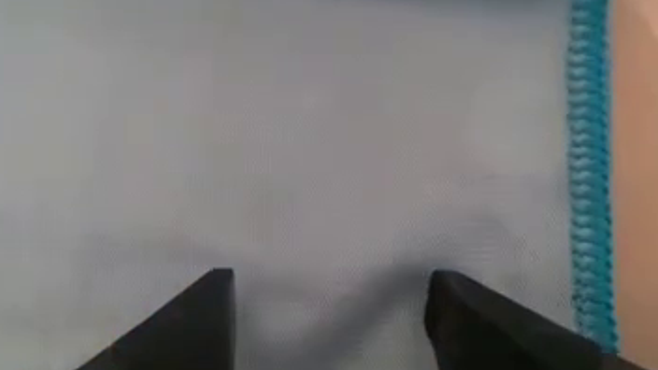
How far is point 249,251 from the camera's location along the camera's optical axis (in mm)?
119

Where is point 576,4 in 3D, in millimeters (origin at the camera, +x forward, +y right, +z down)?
(127, 49, -36)

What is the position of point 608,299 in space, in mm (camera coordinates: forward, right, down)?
(114, 51, 21)

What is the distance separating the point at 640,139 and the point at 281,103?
69mm

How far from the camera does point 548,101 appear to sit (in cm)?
12.4

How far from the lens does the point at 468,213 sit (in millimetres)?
120

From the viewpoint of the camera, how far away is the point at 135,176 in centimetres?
12.0

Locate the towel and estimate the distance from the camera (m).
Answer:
(331, 296), 0.117 m

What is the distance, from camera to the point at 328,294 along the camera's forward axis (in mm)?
117

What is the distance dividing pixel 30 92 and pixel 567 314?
115 millimetres

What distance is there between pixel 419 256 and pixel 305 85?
0.041 meters

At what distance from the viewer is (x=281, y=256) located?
118 mm

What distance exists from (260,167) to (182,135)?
0.017 meters

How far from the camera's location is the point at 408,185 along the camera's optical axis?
0.121 meters

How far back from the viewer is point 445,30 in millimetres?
127
